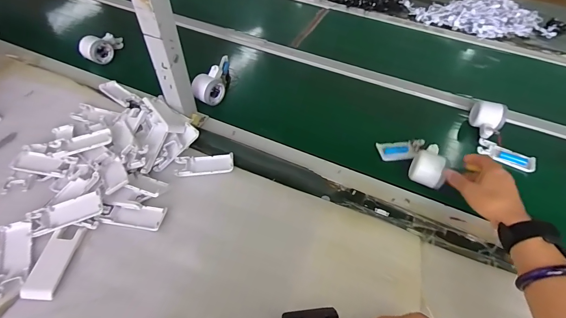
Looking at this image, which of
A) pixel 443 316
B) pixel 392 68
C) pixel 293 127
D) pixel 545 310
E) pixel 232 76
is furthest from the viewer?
pixel 392 68

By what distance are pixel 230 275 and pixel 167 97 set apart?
349mm

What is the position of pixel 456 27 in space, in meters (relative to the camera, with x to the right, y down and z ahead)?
(0.548, -0.415, 0.946)

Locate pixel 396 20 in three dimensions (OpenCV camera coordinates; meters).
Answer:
(0.371, -0.454, 0.980)

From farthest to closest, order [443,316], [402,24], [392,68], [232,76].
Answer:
[392,68] → [402,24] → [232,76] → [443,316]

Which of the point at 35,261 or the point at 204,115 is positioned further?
the point at 204,115

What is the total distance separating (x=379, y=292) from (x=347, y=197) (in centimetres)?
15.8

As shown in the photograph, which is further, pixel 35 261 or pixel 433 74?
pixel 433 74

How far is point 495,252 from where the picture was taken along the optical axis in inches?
19.06

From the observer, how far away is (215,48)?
0.737 meters

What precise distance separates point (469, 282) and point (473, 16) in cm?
84.7

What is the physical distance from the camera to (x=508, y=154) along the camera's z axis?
1.978 feet

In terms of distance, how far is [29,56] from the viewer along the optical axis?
76.3 centimetres

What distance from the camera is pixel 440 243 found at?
1.607 feet

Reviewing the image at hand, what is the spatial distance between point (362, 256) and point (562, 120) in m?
1.798

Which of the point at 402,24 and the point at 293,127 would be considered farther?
the point at 402,24

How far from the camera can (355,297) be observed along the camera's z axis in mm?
458

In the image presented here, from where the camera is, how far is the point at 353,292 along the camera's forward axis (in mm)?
461

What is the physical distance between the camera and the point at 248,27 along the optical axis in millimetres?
2320

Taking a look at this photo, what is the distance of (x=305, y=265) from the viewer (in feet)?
1.578

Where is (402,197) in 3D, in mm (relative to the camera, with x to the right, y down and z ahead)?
(215, 69, 543)

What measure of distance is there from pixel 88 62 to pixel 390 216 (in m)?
0.795

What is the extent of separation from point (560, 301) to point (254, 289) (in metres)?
0.369
